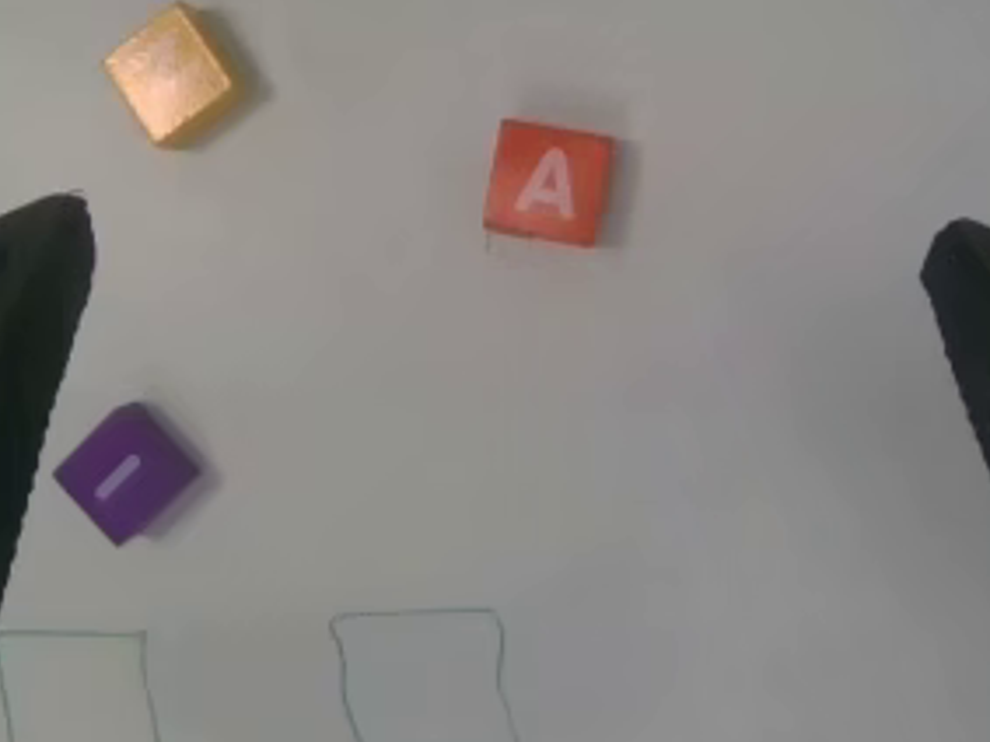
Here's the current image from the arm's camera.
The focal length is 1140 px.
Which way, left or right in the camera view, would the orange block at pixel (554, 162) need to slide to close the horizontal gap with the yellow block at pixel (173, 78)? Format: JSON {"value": "left"}
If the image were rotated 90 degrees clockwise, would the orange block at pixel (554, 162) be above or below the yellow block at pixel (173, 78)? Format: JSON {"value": "below"}
